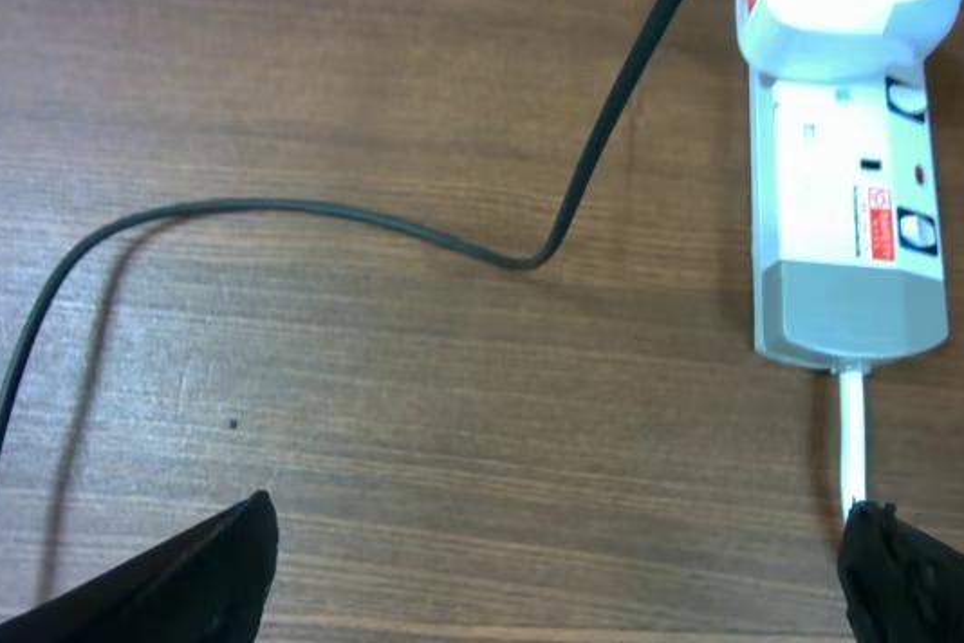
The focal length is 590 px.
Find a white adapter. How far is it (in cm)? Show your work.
Location: (836, 46)
Endpoints: (753, 253), (943, 253)
Apparent span = 943 - 753 = 190 px
Physical span ≈ 6.8 cm
Depth = focal length × physical span / apparent span = 590 × 6.8 / 190 = 21.1 cm
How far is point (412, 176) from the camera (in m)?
0.224
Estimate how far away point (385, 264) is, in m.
0.215
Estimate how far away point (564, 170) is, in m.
0.229
